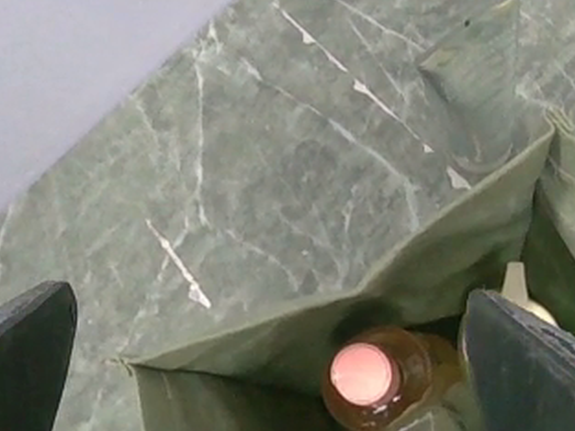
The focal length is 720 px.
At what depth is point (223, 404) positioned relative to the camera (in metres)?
0.357

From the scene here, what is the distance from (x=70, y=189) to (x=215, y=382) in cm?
38.2

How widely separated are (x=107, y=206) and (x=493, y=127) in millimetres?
357

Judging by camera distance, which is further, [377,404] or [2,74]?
[2,74]

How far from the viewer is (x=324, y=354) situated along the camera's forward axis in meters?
0.443

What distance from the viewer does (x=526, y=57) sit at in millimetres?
597

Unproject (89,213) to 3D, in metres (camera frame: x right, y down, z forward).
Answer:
(-0.187, -0.002, 0.673)

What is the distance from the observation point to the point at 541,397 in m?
0.110

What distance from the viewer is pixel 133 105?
69.4cm

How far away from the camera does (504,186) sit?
29.1 cm

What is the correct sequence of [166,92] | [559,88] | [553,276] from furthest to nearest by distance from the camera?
[166,92] → [559,88] → [553,276]

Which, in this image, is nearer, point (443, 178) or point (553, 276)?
point (553, 276)

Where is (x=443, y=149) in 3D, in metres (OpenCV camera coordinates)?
(0.128, -0.055, 0.595)

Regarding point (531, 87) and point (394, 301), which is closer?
point (394, 301)

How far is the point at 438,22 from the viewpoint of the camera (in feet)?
2.060

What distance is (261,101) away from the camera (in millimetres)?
655

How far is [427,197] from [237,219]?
0.163m

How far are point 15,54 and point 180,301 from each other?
0.248 meters

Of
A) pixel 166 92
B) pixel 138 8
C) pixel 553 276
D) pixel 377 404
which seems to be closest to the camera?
pixel 377 404

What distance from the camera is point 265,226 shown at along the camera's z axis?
620mm

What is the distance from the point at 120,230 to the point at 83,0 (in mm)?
204

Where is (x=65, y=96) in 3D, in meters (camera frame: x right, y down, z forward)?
(-0.204, -0.110, 0.654)

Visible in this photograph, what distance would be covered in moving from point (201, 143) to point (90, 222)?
12.8 centimetres
